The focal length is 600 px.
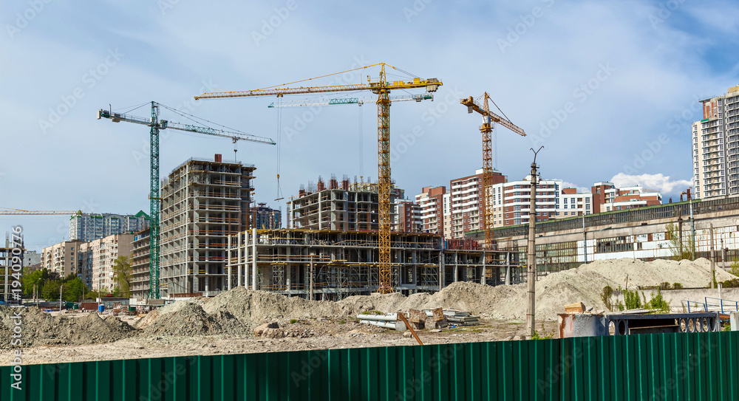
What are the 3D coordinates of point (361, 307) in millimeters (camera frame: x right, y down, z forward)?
(-723, 9980, 55625)

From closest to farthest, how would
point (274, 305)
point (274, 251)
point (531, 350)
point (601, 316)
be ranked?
point (531, 350), point (601, 316), point (274, 305), point (274, 251)

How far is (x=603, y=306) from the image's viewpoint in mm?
45156

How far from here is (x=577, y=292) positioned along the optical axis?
1788 inches

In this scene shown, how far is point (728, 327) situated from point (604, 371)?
14.6m

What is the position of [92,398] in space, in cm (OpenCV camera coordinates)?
(-302, 216, 651)

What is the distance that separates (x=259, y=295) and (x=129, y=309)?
26.2m

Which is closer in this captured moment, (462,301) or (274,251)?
(462,301)

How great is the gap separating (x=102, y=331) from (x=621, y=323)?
27092mm

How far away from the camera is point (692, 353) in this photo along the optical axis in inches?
404

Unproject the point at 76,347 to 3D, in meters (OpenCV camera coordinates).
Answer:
(-14.85, 7.45, 30.27)

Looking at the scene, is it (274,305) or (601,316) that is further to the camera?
(274,305)

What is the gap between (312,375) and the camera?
24.9 feet

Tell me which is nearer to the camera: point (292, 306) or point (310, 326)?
point (310, 326)

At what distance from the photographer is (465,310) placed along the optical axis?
51438 millimetres

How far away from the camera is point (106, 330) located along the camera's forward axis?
3381 cm

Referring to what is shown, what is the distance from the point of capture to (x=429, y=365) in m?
8.31

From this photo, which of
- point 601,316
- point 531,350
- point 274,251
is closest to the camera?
point 531,350

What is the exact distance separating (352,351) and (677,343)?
5.88 m

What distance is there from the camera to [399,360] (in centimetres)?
809

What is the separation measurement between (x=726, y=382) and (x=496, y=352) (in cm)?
490

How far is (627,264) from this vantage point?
190ft

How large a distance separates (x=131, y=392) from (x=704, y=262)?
67079mm
